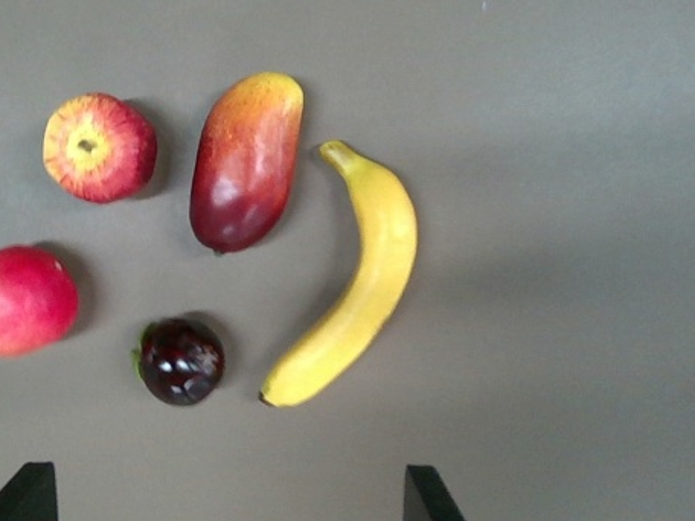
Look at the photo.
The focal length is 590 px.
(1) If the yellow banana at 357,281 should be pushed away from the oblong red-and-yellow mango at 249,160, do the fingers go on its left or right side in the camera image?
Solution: left
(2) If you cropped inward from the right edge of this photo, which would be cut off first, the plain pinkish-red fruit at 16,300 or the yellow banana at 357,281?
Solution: the yellow banana
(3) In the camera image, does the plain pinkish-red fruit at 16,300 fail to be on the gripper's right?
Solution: yes
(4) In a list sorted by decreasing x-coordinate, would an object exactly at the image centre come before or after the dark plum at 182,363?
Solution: before
